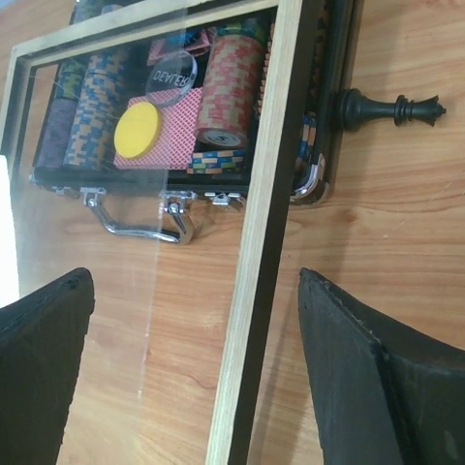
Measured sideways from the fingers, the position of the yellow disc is 5.5 cm left.
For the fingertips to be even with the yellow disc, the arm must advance 20.0 cm.
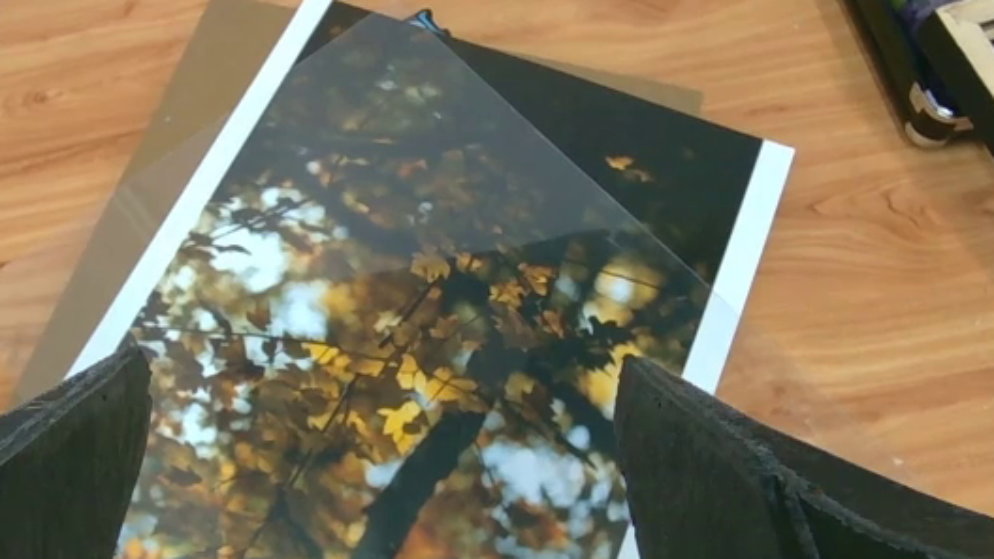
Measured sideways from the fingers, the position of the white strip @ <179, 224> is 11.3 cm left.
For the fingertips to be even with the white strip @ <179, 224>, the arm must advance 22.4 cm.
